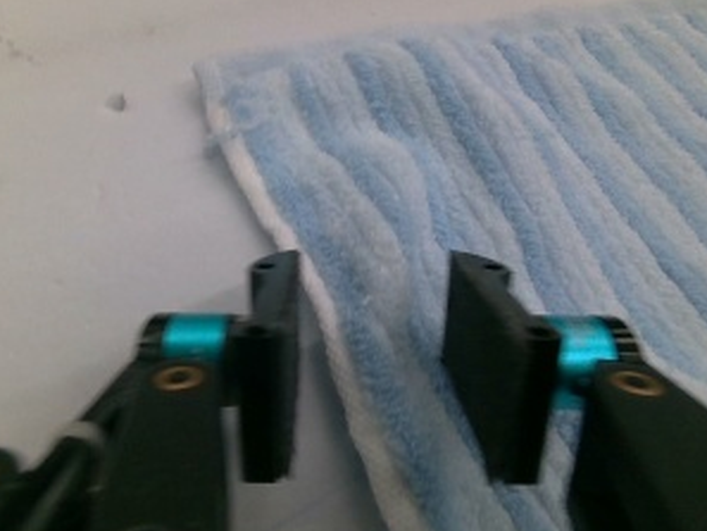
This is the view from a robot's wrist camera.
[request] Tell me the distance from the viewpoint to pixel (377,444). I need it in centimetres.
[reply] 8.7 centimetres.
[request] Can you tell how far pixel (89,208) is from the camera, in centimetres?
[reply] 12.1 centimetres.
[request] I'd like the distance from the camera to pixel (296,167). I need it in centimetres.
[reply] 12.5 centimetres.
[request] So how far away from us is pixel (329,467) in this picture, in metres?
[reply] 0.099 metres.
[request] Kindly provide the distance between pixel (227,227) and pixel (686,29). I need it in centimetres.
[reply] 19.4 centimetres.
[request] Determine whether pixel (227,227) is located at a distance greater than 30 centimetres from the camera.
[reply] No.
